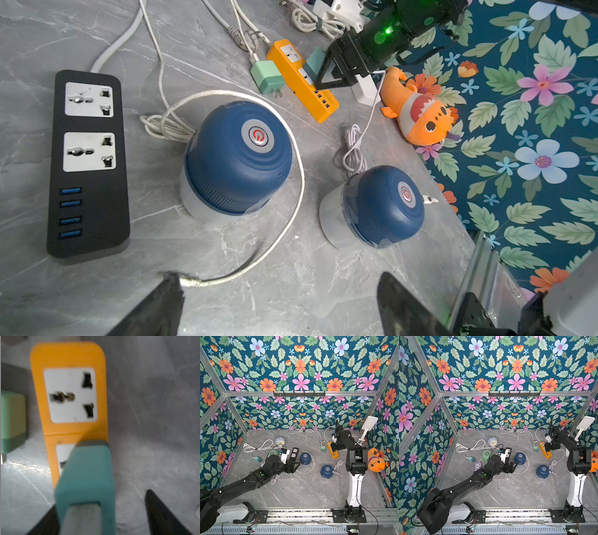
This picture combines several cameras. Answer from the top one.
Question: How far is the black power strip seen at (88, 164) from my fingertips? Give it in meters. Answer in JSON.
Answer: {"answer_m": 0.19}

